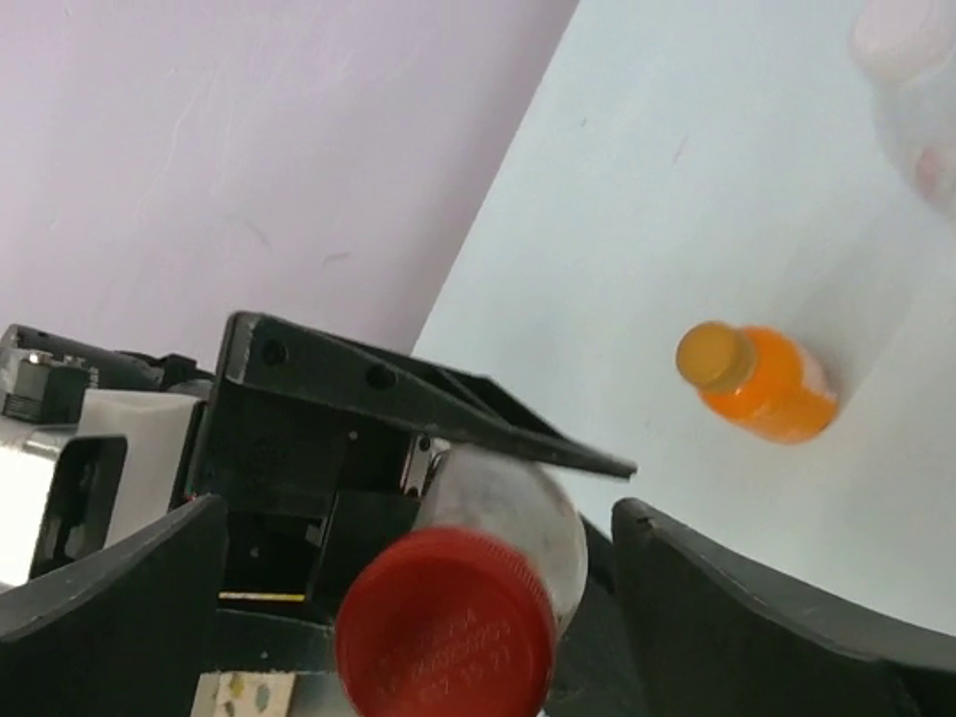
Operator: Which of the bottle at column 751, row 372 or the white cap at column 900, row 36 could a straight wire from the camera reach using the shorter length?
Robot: the white cap
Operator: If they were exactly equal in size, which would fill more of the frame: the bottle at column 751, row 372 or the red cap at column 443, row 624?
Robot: the red cap
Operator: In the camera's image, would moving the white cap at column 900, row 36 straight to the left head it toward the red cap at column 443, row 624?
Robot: yes
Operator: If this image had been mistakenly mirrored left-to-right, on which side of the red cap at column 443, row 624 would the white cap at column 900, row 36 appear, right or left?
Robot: left
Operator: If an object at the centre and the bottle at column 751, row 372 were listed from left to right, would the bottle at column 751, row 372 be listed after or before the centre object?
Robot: after
